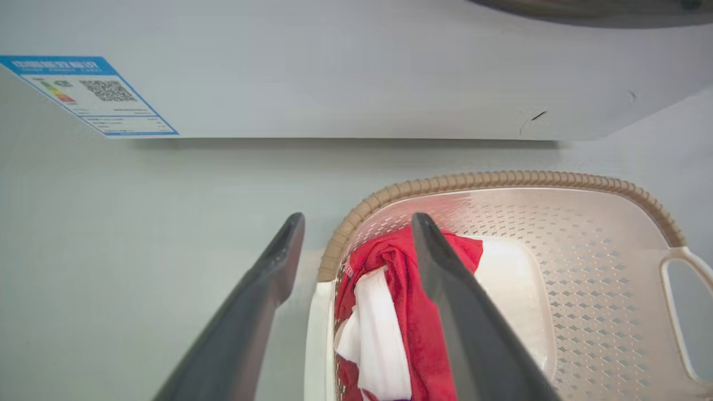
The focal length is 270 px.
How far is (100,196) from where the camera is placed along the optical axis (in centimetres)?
26.1

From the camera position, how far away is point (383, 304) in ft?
0.624

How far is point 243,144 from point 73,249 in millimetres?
191

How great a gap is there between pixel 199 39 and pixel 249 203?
0.161m

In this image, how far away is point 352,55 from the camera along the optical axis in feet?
0.598

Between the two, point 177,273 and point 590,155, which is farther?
point 590,155

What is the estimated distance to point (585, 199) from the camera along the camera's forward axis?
0.708 ft

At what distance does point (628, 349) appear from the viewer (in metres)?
0.231

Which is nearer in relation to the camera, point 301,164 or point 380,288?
point 380,288

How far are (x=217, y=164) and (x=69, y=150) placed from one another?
149mm

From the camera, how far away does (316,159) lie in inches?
12.46

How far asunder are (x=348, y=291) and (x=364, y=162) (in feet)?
0.565

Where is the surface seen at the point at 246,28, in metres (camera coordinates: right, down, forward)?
(-0.065, -0.109, 0.155)

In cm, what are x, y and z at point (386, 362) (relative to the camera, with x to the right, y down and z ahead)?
(1.9, 10.0, 17.9)

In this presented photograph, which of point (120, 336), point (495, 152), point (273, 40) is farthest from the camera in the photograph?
point (495, 152)

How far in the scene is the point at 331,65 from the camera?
190mm

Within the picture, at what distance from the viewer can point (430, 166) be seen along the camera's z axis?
1.143ft

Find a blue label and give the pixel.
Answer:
[89, 92]
